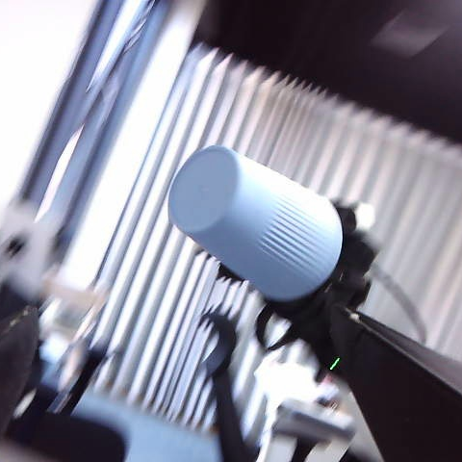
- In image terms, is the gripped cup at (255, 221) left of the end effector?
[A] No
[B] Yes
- [A] No
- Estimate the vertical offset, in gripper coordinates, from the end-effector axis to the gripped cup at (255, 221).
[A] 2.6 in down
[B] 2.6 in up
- [A] 2.6 in down
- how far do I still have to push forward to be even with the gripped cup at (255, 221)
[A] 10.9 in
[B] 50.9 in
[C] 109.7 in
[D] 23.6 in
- [A] 10.9 in
